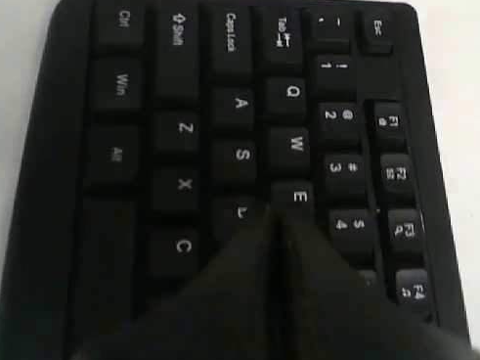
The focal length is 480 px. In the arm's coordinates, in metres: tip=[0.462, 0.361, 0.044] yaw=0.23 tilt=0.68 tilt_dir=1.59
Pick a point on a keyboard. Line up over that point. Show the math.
Keyboard: at (189, 108)
Where the gripper would land: (246, 266)
Gap right in the picture ≈ -0.024 m
Gap up in the picture ≈ 0.051 m
Picture right, in the arm's axes = (cos(yaw), sin(yaw)) = (cos(0.23), sin(0.23)) = (0.974, 0.228)
Picture up, in the arm's axes = (-sin(yaw), cos(yaw)) = (-0.228, 0.974)
Move = gap right · picture right + gap up · picture up = -0.024 · (0.974, 0.228) + 0.051 · (-0.228, 0.974) = (-0.035, 0.044) m
New position = tip + move = (0.462, 0.361) + (-0.035, 0.044) = (0.427, 0.405) m
Length of the move = √((-0.035)² + 0.044²) = 0.056 m
Lined up before moving (within 0.02 m)? 0.056 ≥ 0.02, so no
